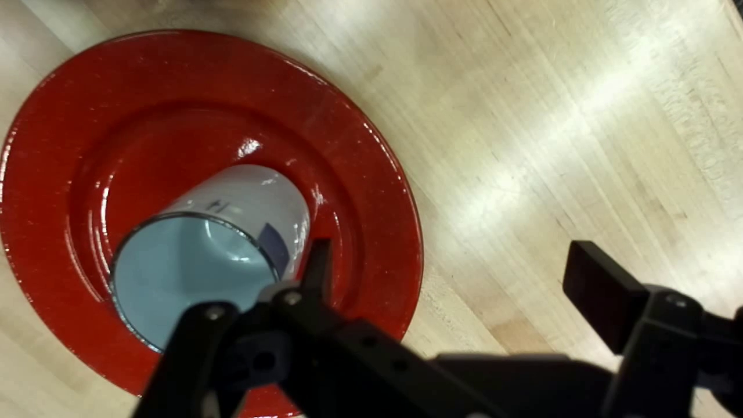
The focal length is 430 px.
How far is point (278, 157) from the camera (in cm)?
25.4
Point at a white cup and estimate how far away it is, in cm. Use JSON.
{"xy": [217, 247], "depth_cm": 26.7}
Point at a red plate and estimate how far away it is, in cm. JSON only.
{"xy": [171, 105], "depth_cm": 24.1}
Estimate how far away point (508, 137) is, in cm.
24.6
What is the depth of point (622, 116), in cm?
23.8
